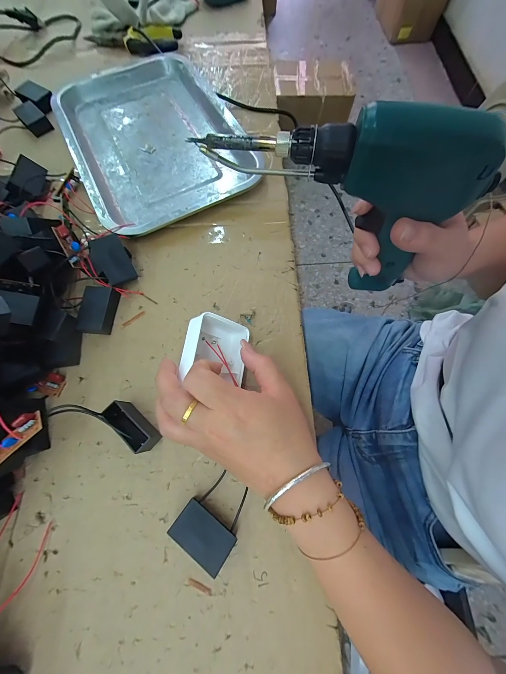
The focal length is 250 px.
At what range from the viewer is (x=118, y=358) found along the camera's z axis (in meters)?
0.258

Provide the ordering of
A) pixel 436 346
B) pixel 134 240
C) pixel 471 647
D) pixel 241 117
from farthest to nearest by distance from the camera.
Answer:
pixel 241 117, pixel 436 346, pixel 134 240, pixel 471 647

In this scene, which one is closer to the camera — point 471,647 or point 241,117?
point 471,647

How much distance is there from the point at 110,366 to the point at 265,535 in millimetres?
211

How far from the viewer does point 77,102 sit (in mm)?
379

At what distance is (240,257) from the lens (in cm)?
29.3

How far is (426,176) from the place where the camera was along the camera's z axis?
0.497 feet

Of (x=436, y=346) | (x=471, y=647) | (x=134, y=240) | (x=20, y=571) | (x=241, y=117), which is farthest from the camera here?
(x=241, y=117)

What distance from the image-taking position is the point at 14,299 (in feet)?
0.706

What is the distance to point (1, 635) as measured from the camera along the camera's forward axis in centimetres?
19.1

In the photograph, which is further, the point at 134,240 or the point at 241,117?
the point at 241,117

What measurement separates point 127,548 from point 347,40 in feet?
9.675

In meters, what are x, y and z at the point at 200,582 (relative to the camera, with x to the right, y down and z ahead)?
(-0.041, 0.195, 0.199)

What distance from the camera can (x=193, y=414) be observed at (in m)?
0.174

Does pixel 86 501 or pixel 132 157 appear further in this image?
pixel 132 157

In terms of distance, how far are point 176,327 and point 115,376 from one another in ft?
0.251

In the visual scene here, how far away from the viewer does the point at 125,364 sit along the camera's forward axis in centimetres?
25.6

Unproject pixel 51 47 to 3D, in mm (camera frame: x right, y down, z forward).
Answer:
(-347, -500, 433)

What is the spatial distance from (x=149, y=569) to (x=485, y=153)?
14.23 inches

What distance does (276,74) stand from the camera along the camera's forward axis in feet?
4.124

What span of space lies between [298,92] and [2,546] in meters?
1.782

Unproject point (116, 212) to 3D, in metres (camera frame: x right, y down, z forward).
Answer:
(-0.168, -0.154, 0.309)

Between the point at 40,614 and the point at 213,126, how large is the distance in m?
0.542
